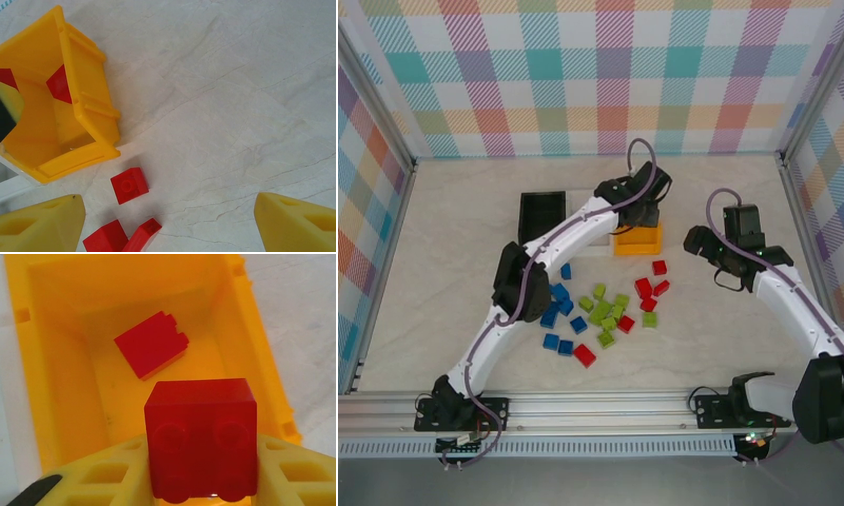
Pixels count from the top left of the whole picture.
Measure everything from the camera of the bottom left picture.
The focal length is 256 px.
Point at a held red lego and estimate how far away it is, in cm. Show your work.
Position in the image: (200, 421)
Endpoints: (148, 443), (256, 439)
Size in the image = sqrt((256 - 148)^2 + (443 - 439)^2) = 108 px
Physical size: about 3.1 cm
Distance from the camera = focal length * physical size / size in the image = 256 * 3.1 / 108 = 7.3 cm
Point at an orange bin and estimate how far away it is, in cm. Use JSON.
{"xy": [257, 343], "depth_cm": 13.5}
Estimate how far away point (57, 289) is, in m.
0.15
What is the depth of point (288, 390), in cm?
21.3
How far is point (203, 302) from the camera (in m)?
0.21
